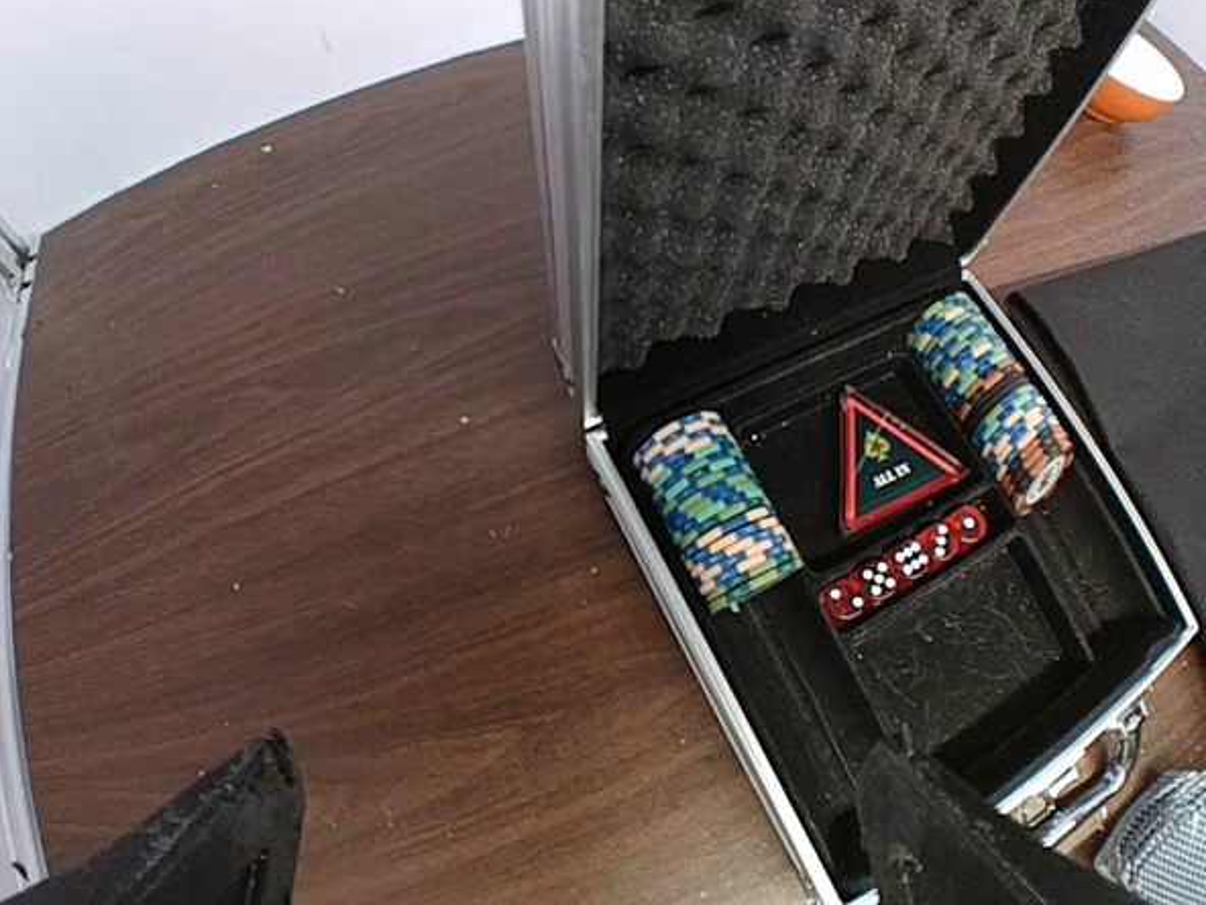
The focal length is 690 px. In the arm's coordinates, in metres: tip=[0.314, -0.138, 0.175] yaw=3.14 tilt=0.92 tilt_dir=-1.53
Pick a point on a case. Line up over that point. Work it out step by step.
Case: pixel (1023, 659)
Where the gripper would land: (608, 776)
Gap right in the picture ≈ 0.178 m
Gap up in the picture ≈ 0.030 m
Picture right, in the arm's axes = (cos(yaw), sin(yaw)) = (cos(3.14), sin(3.14)) = (-1.000, 0.002)
Picture up, in the arm's axes = (-sin(yaw), cos(yaw)) = (-0.002, -1.000)
Move = gap right × picture right + gap up × picture up = 0.178 × (-1.000, 0.002) + 0.030 × (-0.002, -1.000) = (-0.178, -0.030) m
Target = tip + move = (0.314, -0.138) + (-0.178, -0.030) = (0.136, -0.168) m
Distance to move = √((-0.178)² + (-0.030)²) = 0.181 m
Lined up already (within 0.02 m)? 0.181 ≥ 0.02, so no
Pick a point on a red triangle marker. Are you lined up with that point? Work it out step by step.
Red triangle marker: pixel (891, 465)
Where the gripper would land: (608, 776)
Gap right in the picture ≈ 0.125 m
Gap up in the picture ≈ 0.119 m
Picture right, in the arm's axes = (cos(yaw), sin(yaw)) = (cos(3.14), sin(3.14)) = (-1.000, 0.002)
Picture up, in the arm's axes = (-sin(yaw), cos(yaw)) = (-0.002, -1.000)
Move = gap right × picture right + gap up × picture up = 0.125 × (-1.000, 0.002) + 0.119 × (-0.002, -1.000) = (-0.125, -0.119) m
Target = tip + move = (0.314, -0.138) + (-0.125, -0.119) = (0.189, -0.257) m
Distance to move = √((-0.125)² + (-0.119)²) = 0.173 m
Lined up (within 0.02 m)? 0.173 ≥ 0.02, so no
